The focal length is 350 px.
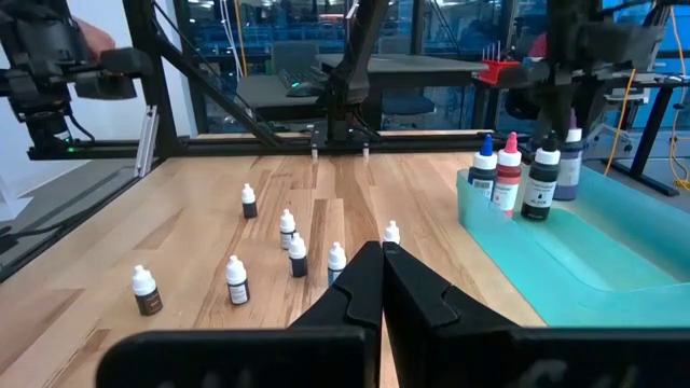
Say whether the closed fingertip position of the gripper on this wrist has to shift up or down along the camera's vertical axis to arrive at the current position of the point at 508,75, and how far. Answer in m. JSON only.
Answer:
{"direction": "up", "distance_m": 0.160}

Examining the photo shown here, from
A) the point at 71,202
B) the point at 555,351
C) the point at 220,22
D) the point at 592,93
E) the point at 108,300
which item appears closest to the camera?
the point at 555,351

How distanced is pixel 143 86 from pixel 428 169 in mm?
575

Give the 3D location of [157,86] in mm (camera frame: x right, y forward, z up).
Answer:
(-378, 681, 215)

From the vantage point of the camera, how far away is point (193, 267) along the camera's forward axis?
1.265 feet

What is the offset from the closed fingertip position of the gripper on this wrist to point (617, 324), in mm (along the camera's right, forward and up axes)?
(185, 142, -76)

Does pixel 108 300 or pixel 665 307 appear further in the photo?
pixel 108 300

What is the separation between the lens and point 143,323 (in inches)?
12.18

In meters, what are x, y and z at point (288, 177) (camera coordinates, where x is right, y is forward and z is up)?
(-0.110, 0.629, 0.033)

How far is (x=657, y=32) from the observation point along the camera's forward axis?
0.357 m

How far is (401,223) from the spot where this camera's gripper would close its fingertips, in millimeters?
370

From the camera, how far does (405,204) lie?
1.734 feet

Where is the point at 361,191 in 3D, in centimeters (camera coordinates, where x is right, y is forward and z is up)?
(2.0, 57.2, 0.7)

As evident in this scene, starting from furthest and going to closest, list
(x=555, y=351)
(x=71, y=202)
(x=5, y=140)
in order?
1. (x=5, y=140)
2. (x=71, y=202)
3. (x=555, y=351)

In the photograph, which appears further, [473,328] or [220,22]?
[220,22]

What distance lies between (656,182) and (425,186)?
309.5cm

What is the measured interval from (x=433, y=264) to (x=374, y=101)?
2.358 feet

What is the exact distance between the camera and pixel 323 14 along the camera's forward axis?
11.124 ft

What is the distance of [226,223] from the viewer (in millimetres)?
477

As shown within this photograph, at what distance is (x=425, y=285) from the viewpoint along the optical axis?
73 mm

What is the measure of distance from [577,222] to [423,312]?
50.0 centimetres

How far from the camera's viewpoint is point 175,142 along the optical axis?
0.731 meters

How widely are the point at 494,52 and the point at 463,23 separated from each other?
1.160 metres

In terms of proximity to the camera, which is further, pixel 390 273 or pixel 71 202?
pixel 71 202

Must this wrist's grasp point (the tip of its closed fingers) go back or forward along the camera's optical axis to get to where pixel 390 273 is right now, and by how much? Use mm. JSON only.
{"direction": "back", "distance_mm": 26}

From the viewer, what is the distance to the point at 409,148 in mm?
762

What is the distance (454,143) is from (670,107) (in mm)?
3325
